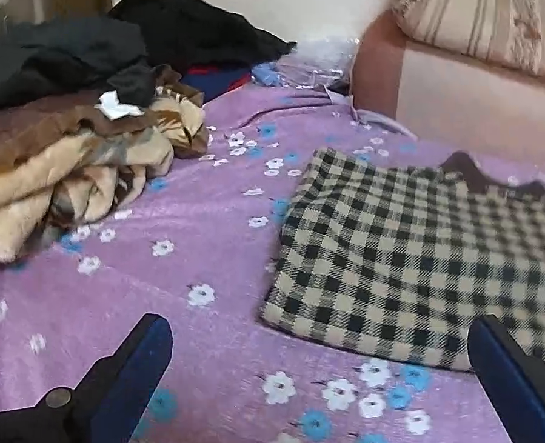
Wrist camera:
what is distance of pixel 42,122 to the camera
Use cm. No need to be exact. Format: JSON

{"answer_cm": 33}

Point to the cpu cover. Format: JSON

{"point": null}

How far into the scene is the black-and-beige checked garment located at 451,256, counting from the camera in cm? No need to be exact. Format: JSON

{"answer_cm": 32}

